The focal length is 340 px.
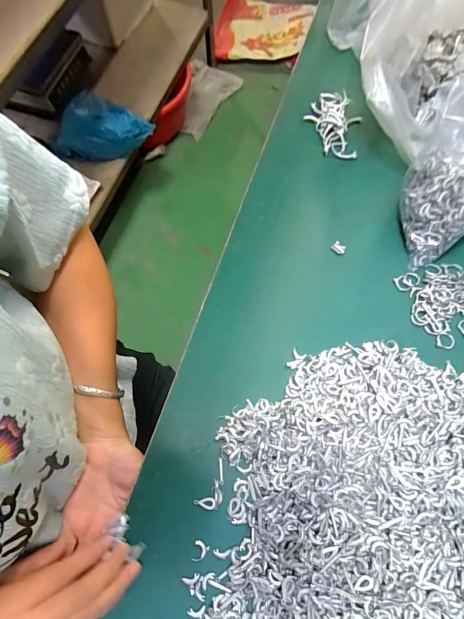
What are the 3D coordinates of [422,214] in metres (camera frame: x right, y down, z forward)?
(0.190, -0.084, 0.375)

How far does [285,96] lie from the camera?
1.634 ft

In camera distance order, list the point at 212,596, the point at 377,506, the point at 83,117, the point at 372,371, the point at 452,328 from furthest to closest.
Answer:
1. the point at 83,117
2. the point at 452,328
3. the point at 372,371
4. the point at 377,506
5. the point at 212,596

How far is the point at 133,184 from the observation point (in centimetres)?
149.7

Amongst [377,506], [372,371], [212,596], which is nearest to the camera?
[212,596]

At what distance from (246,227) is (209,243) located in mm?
875

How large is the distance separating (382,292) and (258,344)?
0.14 meters

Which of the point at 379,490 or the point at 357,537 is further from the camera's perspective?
the point at 379,490

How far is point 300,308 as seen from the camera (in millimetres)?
365

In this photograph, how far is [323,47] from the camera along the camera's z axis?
54.1 cm

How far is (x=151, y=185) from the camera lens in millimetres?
1475

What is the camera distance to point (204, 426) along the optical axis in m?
0.30

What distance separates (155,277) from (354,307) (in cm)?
97.0

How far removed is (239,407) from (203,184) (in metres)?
1.23

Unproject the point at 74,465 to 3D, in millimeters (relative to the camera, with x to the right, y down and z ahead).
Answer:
(-126, 127, 248)

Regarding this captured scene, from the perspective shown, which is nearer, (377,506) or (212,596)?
(212,596)

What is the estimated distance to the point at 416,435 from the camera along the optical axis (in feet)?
0.90

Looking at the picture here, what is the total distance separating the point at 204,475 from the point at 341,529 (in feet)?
0.39

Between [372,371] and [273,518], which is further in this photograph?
[372,371]

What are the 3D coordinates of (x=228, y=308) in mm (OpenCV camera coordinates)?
(-4, 7, 364)

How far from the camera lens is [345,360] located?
0.33 metres

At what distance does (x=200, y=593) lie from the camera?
8.85 inches

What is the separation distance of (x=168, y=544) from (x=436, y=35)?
2.105ft
